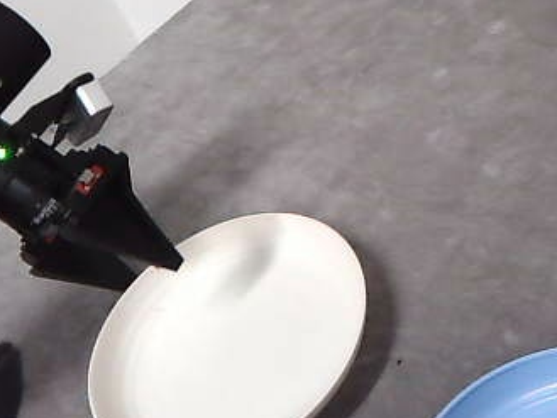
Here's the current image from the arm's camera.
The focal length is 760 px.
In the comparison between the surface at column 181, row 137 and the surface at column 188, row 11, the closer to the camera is the surface at column 181, row 137.
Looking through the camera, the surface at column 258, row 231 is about fifty-eight centimetres away.
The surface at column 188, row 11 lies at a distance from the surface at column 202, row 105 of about twenty-two centimetres.
